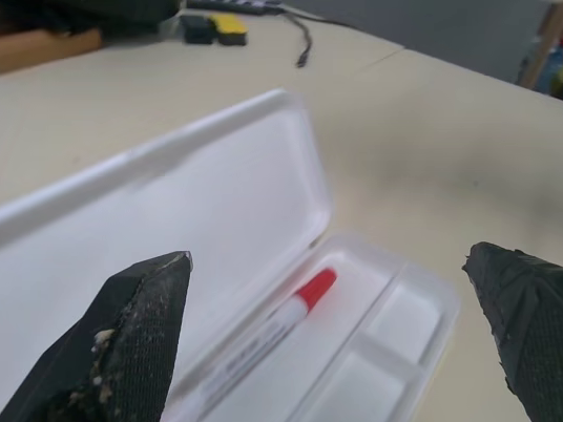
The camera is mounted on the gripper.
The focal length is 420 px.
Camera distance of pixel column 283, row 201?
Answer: From where the picture was taken, pixel column 283, row 201 is about 23.2 centimeters away.
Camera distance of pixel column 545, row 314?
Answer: From where the picture was taken, pixel column 545, row 314 is about 7.1 centimeters away.
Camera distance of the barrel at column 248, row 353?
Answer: From where the picture was taken, the barrel at column 248, row 353 is about 19.8 centimeters away.
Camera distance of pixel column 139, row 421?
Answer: From where the picture was taken, pixel column 139, row 421 is about 6.9 centimeters away.
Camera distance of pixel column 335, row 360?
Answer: From where the picture was taken, pixel column 335, row 360 is about 20.2 centimeters away.
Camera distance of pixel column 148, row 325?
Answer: From where the picture was taken, pixel column 148, row 325 is about 7.5 centimeters away.
